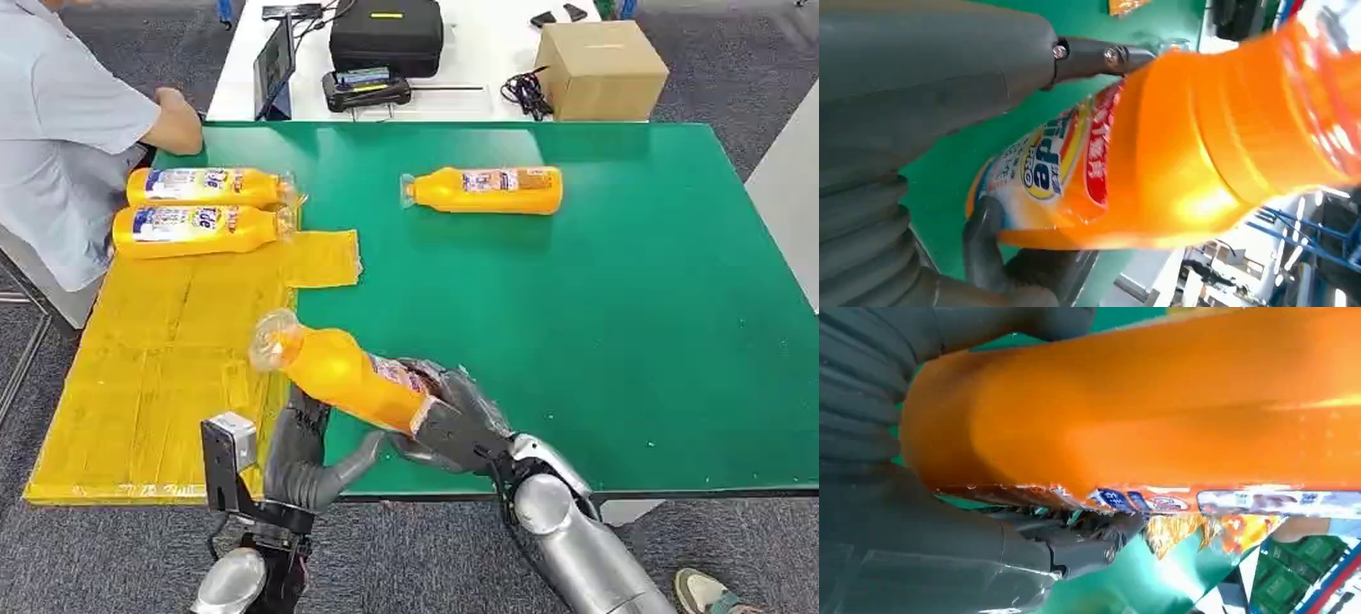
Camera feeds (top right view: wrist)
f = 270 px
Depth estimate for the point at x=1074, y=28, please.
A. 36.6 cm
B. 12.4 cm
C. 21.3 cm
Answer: A
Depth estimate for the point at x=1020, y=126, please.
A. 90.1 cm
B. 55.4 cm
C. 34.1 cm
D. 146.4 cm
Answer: C
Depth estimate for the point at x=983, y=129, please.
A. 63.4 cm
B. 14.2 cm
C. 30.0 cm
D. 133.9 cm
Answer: C
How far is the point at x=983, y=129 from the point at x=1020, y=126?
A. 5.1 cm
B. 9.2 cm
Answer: A
